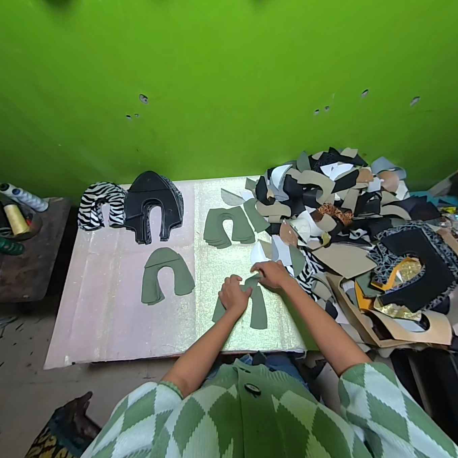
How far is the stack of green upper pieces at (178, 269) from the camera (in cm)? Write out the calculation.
Edges: (160, 247), (160, 301)
Physical span ≈ 17.5 cm
Apparent span = 301 − 247 = 54 px
Focal length ≈ 210 px
Depth = focal length × physical span ÷ apparent span = 210 × 17.5 ÷ 54 = 68.1 cm
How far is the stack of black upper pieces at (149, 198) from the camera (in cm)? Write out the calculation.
Edges: (149, 170), (149, 244)
Physical span ≈ 25.7 cm
Apparent span = 244 − 170 = 74 px
Depth = focal length × physical span ÷ apparent span = 210 × 25.7 ÷ 74 = 72.9 cm
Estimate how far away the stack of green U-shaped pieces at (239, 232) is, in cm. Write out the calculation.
Edges: (203, 235), (254, 235)
Physical span ≈ 17.9 cm
Apparent span = 254 − 203 = 51 px
Depth = focal length × physical span ÷ apparent span = 210 × 17.9 ÷ 51 = 73.7 cm
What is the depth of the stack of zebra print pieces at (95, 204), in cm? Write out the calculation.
Edges: (77, 212), (124, 212)
Physical span ≈ 16.9 cm
Apparent span = 124 − 77 = 47 px
Depth = focal length × physical span ÷ apparent span = 210 × 16.9 ÷ 47 = 75.5 cm
